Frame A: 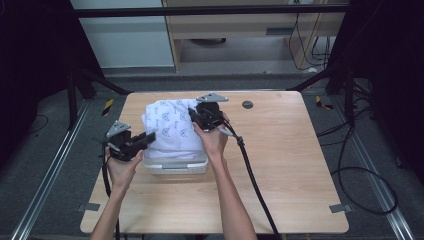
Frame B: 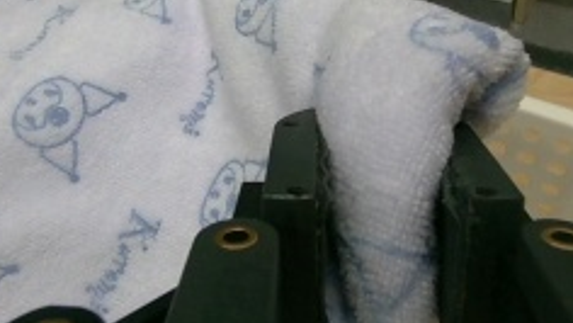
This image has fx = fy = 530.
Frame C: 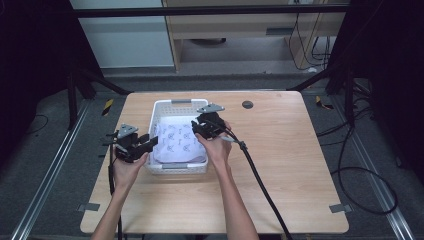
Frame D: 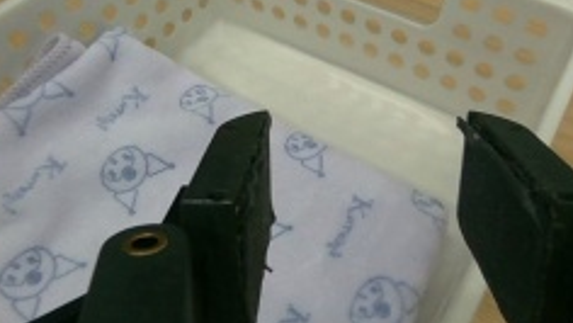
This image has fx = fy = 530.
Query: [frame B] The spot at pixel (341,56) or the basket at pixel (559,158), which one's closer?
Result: The spot at pixel (341,56).
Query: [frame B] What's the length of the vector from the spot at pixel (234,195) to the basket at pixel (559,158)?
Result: 19.2 centimeters.
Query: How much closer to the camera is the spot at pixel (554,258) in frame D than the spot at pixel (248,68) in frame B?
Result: 6.2 centimeters.
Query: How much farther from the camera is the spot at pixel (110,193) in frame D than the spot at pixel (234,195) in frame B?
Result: 10.4 centimeters.
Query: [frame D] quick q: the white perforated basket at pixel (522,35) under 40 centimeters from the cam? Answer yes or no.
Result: Yes.
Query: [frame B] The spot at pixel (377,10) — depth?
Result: 10.3 centimeters.
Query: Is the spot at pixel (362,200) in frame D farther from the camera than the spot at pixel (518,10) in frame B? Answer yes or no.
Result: No.
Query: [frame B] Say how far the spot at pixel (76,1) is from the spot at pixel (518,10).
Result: 137.0 centimeters.
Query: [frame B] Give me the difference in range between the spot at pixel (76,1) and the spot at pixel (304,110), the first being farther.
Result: 6.4 centimeters.
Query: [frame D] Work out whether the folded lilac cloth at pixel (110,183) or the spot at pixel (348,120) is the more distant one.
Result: The spot at pixel (348,120).
